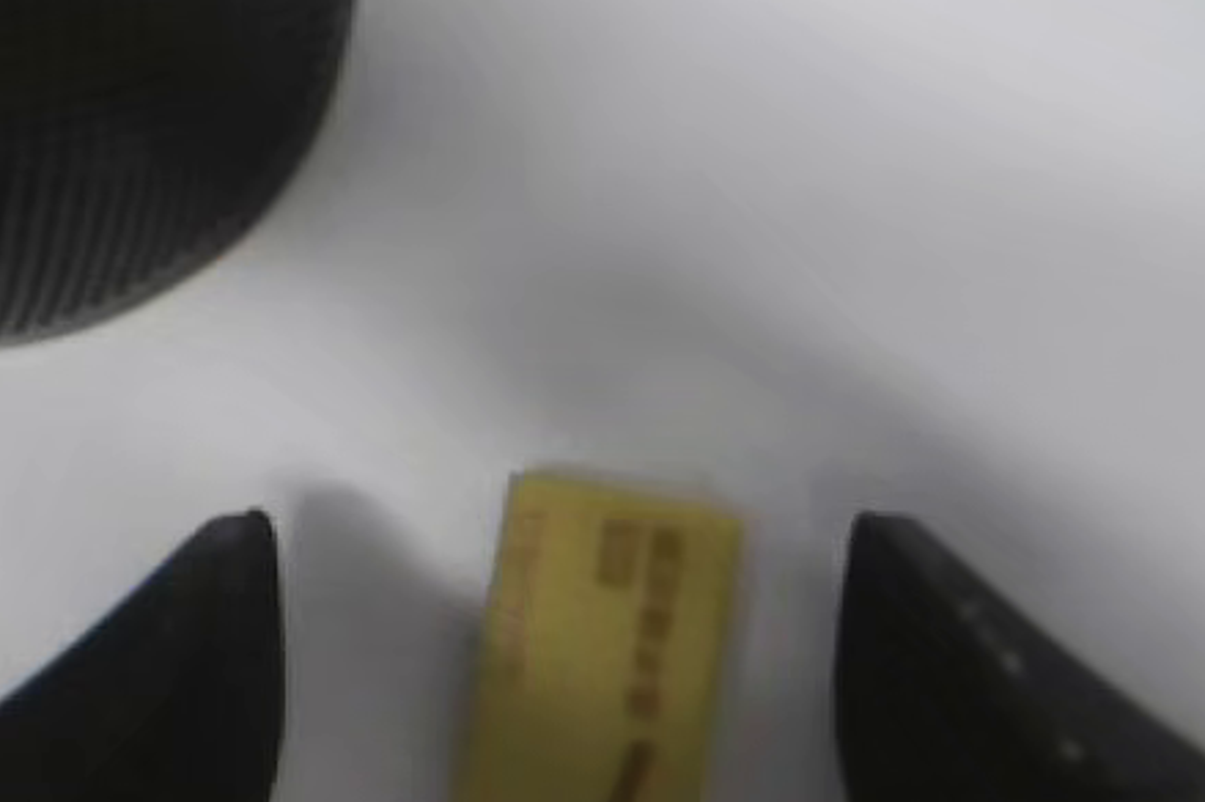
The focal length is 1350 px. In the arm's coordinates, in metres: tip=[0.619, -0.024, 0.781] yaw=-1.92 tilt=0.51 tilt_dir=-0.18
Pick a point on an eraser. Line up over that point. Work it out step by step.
Eraser: pixel (599, 679)
Going straight down, the gripper lands at: (549, 607)
Offset right in the image ≈ 0.004 m
Offset up in the image ≈ -0.006 m
Image right, in the arm's axes = (cos(yaw), sin(yaw)) = (cos(-1.92), sin(-1.92)) = (-0.342, -0.940)
Image up, in the arm's axes = (-sin(yaw), cos(yaw)) = (0.940, -0.342)
Move = offset right · image right + offset up · image up = 0.004 · (-0.342, -0.940) + (-0.006) · (0.940, -0.342) = (-0.007, -0.002) m
New position = tip + move = (0.619, -0.024) + (-0.007, -0.002) = (0.612, -0.026) m
Distance to move = √((-0.007)² + (-0.002)²) = 0.007 m
Lined up already (within 0.02 m)? 0.007 < 0.02, so yes
